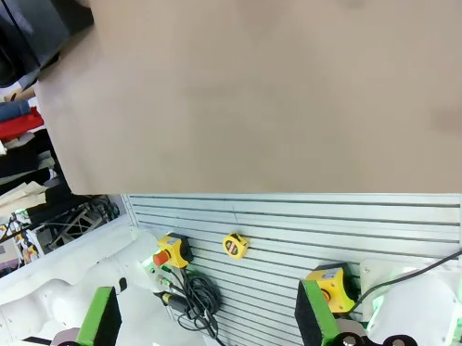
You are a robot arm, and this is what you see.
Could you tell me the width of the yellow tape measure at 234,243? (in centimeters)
Approx. 6.3 centimeters.
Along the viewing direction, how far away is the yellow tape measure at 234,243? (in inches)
Approx. 30.2 inches.
